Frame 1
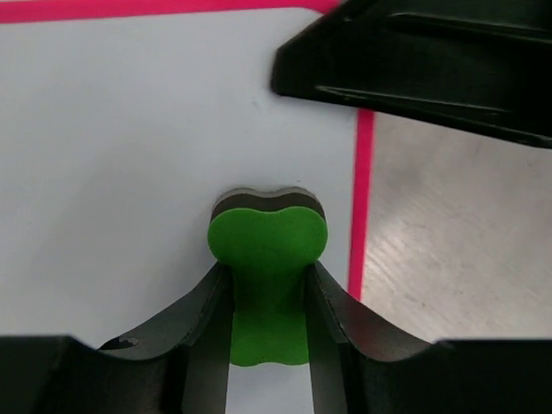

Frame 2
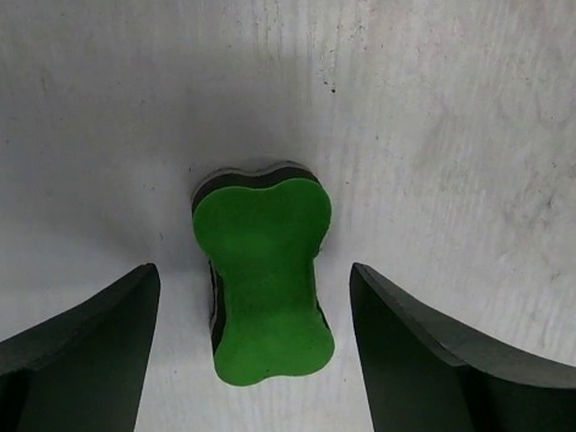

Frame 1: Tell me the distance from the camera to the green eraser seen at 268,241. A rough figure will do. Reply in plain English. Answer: It's about 13 cm away.
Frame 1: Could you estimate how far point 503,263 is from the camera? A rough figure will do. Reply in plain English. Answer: The depth is 27 cm.
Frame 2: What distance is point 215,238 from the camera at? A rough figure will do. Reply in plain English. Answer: It's about 13 cm away.
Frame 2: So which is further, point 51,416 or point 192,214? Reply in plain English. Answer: Point 192,214 is the farther one.
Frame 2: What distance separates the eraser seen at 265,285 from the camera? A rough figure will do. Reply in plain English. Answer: It's 14 cm away.
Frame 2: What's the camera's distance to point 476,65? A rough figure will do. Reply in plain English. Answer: The depth is 14 cm.
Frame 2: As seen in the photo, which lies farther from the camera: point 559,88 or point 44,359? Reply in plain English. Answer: Point 559,88 is the farther one.
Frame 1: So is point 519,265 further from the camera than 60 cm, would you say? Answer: no
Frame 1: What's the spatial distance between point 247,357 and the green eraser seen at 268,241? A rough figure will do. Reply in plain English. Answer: Around 5 cm, point to point.
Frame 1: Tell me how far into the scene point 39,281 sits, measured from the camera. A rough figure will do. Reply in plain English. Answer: Looks like 16 cm.
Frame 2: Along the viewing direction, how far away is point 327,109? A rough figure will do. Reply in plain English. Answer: It's about 14 cm away.
